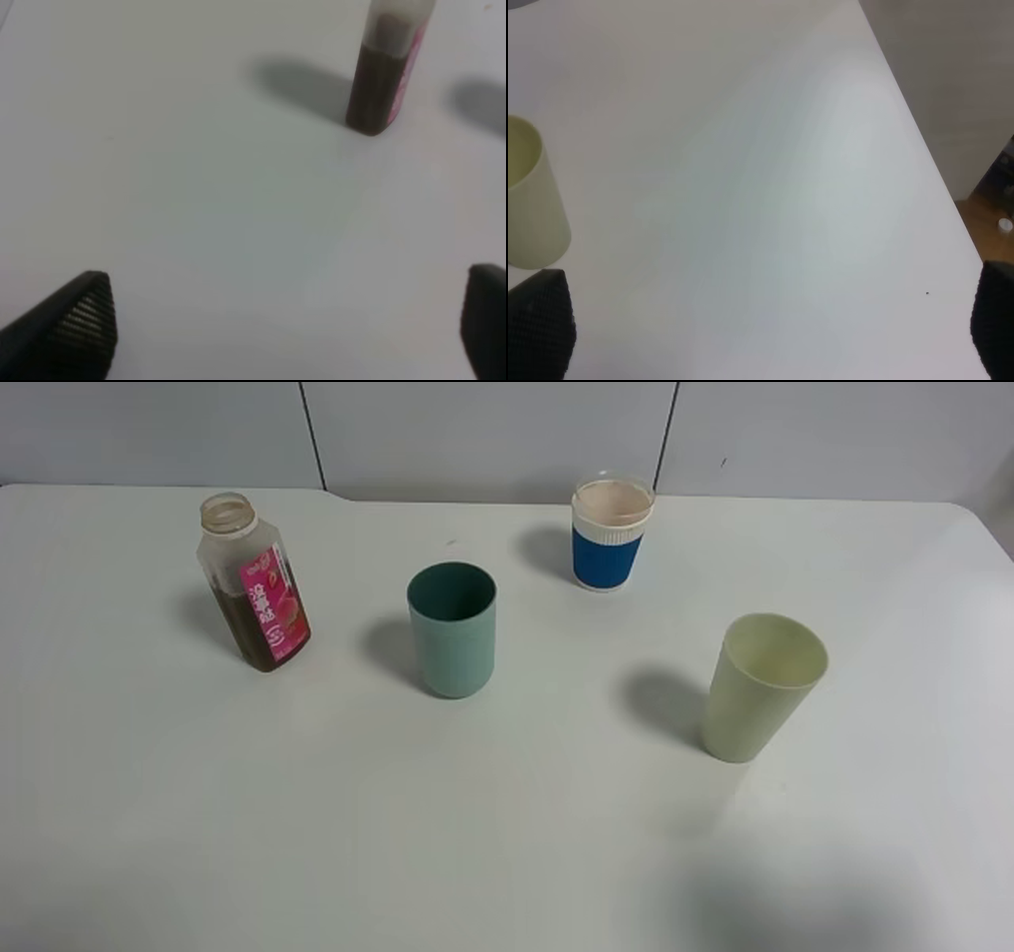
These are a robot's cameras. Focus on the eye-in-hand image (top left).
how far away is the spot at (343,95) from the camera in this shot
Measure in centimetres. Approx. 37.9 centimetres.
